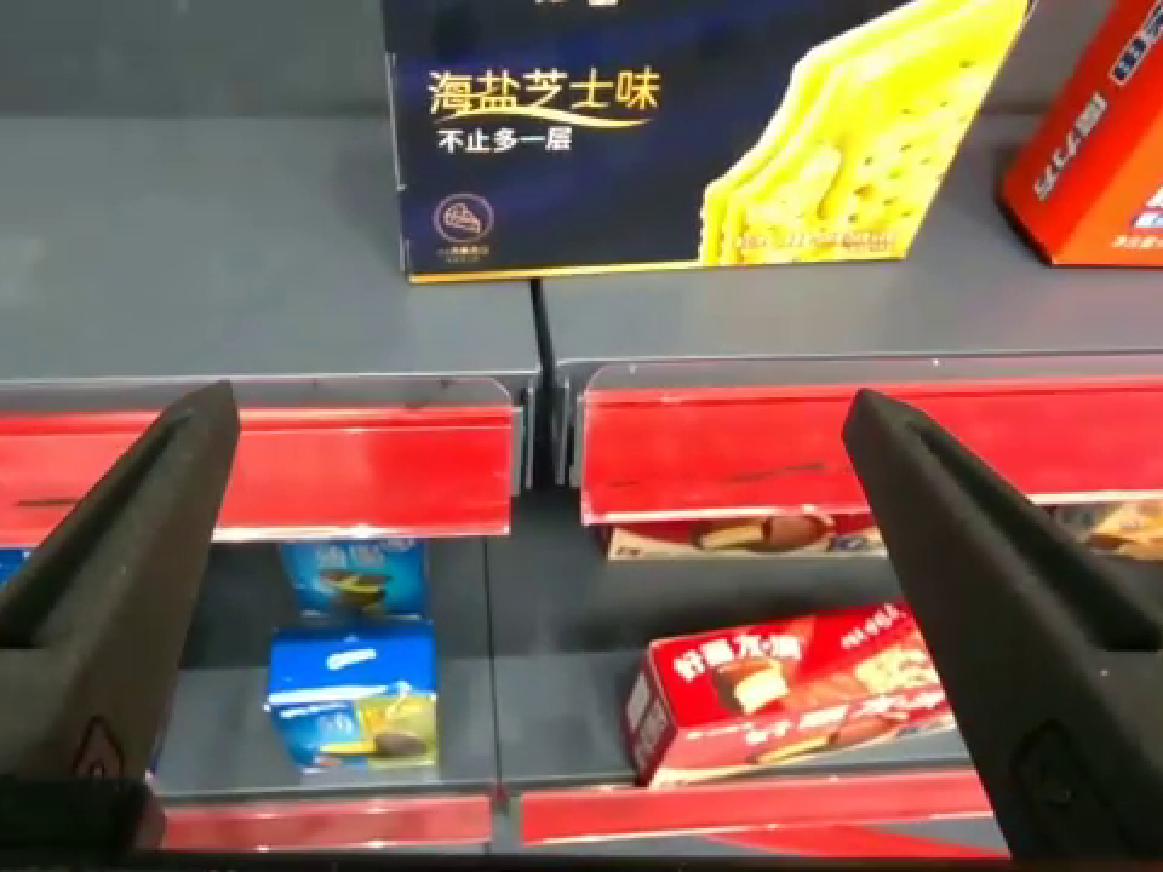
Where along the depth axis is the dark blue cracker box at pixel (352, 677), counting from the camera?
45.4 cm
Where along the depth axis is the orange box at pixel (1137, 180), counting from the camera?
22.6 cm
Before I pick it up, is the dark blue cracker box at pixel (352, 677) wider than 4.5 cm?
Yes
